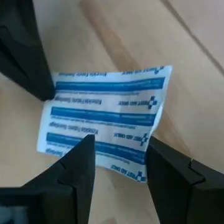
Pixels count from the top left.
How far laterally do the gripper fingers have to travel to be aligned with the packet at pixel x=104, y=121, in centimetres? Close to 1.0 centimetres left.
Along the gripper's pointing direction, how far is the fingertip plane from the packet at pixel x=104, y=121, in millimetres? 16 millimetres.
